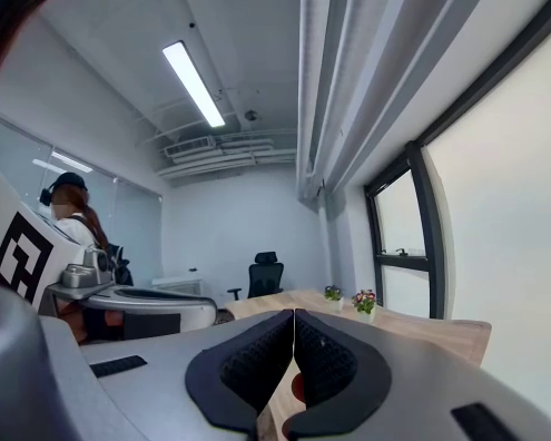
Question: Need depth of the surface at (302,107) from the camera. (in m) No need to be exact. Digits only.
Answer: 1.0

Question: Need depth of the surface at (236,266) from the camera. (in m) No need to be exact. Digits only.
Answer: 3.0

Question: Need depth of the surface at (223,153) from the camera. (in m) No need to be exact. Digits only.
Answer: 2.9

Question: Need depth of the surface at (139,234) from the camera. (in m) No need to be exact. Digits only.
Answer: 2.6

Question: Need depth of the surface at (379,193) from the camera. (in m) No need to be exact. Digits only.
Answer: 1.6

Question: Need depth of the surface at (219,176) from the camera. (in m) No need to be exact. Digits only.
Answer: 3.4

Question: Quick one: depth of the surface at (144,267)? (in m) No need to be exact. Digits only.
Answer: 2.6

